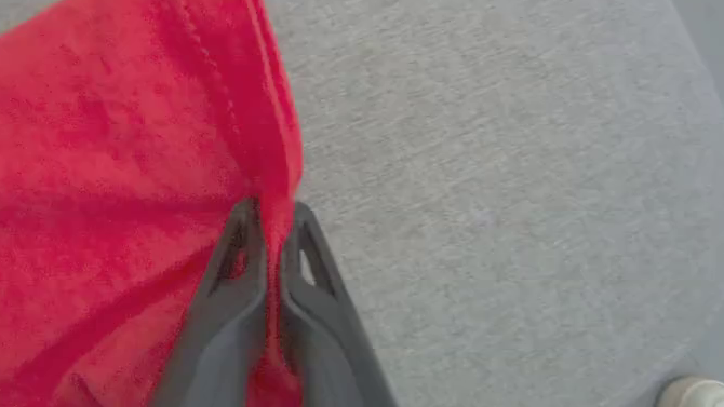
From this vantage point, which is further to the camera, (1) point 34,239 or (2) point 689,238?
(2) point 689,238

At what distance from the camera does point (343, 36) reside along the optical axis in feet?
0.553

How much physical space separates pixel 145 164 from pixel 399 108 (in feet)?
0.267

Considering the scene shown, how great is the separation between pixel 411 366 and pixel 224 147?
0.275 ft

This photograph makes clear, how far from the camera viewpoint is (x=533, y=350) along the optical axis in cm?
18.1

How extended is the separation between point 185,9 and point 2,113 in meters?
0.055

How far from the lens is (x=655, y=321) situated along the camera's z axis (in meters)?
0.198

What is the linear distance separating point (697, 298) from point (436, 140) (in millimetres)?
106

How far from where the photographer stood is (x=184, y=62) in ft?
0.443

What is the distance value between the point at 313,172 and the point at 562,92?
0.093 meters

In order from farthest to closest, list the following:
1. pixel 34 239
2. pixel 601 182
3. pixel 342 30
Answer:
pixel 601 182
pixel 342 30
pixel 34 239

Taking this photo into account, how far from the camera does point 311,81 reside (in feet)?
0.531

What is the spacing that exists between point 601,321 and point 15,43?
19.5 centimetres

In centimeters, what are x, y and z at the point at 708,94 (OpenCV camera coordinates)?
(12.7, -4.1, 22.3)

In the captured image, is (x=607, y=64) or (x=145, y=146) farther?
(x=607, y=64)

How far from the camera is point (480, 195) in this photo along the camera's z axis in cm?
17.9

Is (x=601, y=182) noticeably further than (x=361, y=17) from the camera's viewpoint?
Yes

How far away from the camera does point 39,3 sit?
134mm

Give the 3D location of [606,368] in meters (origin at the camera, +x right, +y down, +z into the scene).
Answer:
(0.076, 0.052, 0.190)

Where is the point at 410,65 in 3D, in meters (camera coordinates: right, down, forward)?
(0.015, -0.044, 0.176)

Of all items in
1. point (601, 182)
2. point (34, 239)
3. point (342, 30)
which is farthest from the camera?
point (601, 182)

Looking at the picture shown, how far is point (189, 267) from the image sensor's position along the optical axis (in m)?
0.129

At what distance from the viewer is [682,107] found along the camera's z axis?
215 millimetres
